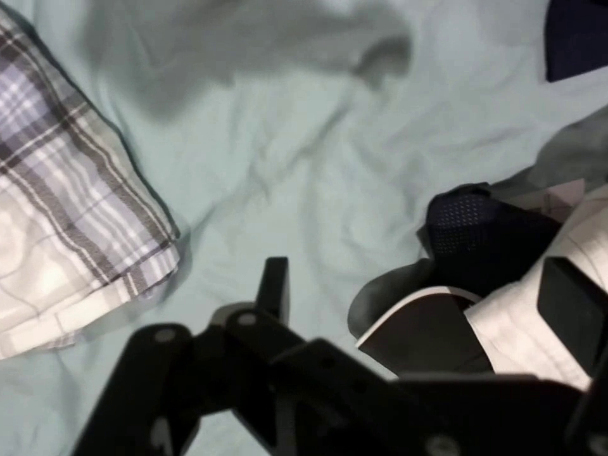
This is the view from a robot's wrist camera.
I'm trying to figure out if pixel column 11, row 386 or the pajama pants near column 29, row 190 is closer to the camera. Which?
the pajama pants near column 29, row 190
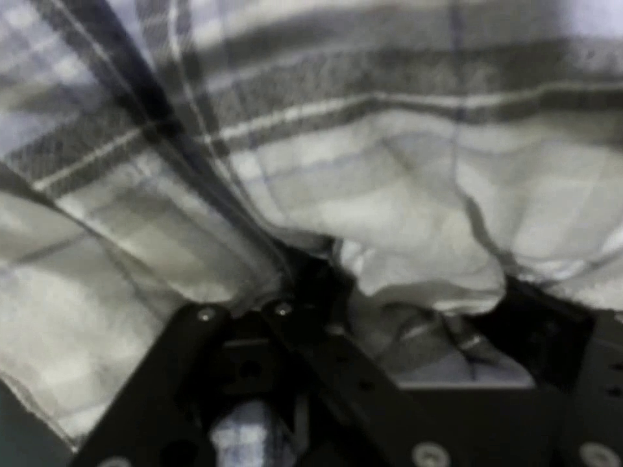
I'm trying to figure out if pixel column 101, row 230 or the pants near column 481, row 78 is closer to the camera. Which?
the pants near column 481, row 78
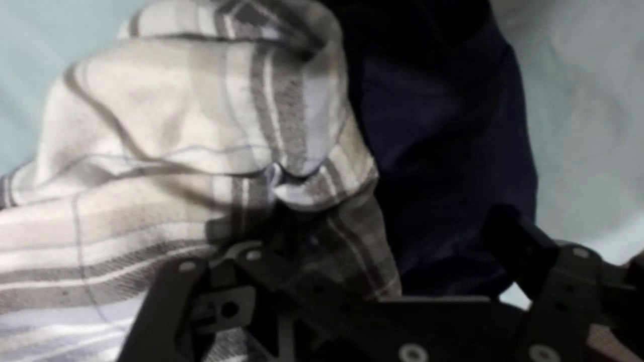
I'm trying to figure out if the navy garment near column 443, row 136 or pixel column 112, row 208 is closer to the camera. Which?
pixel column 112, row 208
